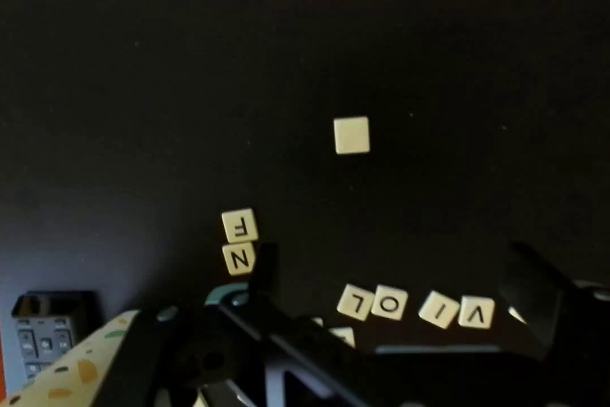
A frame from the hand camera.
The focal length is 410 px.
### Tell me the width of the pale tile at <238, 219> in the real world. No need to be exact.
20 mm

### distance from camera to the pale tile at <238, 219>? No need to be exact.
251 mm

